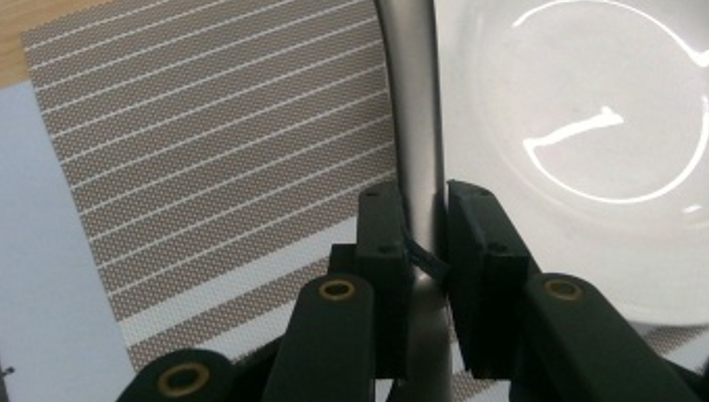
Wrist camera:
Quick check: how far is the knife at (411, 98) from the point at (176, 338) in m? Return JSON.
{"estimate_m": 0.149}
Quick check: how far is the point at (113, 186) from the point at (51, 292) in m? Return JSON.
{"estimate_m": 0.051}
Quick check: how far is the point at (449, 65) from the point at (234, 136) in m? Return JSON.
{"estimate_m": 0.102}
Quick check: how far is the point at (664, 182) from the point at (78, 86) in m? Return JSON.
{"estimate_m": 0.276}
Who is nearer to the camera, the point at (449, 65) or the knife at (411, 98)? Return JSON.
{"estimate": "knife at (411, 98)"}
